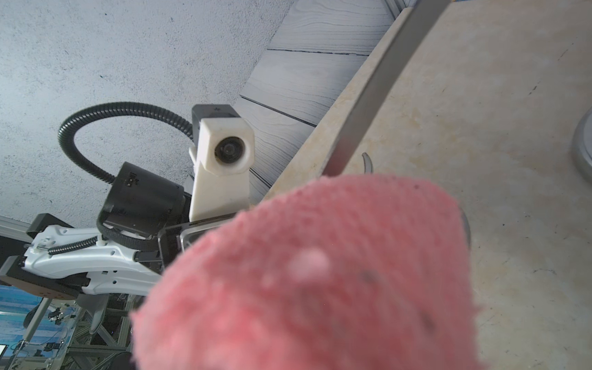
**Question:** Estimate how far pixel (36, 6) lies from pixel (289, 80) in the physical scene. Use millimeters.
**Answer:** About 489 mm

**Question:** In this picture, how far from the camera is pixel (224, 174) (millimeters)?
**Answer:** About 152 mm

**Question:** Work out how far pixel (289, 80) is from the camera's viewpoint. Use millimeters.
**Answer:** About 620 mm

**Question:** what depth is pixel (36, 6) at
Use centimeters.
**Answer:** About 39.7 cm

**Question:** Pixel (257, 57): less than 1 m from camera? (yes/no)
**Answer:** Yes

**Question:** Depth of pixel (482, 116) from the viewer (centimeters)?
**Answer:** About 37.2 cm

